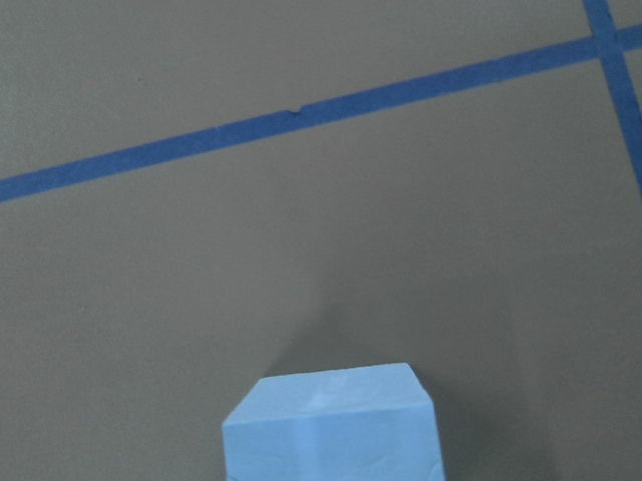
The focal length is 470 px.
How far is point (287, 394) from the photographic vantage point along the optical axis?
0.161 metres

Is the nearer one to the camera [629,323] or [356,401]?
[356,401]

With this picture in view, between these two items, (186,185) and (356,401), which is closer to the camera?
(356,401)

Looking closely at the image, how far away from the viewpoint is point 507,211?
0.194 metres

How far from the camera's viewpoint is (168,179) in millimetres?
203

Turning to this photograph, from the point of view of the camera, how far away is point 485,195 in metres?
0.195

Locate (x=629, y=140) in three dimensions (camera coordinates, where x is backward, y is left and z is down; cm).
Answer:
(-19.2, -12.8, -4.2)

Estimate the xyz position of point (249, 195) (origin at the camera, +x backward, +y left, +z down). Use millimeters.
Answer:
(-200, 31, -20)

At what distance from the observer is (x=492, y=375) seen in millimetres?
190

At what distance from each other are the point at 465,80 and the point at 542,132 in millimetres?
39

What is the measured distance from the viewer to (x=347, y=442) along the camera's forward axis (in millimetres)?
132

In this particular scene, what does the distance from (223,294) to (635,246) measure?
0.172 meters

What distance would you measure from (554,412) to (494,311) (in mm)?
47

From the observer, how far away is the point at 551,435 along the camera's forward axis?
0.613 ft

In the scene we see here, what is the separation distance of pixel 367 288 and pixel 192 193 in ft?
0.281

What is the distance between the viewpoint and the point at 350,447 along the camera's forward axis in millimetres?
131

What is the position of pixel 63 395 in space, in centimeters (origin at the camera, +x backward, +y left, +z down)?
(-19.9, 11.0, 6.6)

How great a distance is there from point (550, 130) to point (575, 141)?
0.037 feet

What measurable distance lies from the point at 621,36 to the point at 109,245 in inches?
9.30

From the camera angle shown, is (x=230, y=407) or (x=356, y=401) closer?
(x=356, y=401)

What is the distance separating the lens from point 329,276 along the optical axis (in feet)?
0.643
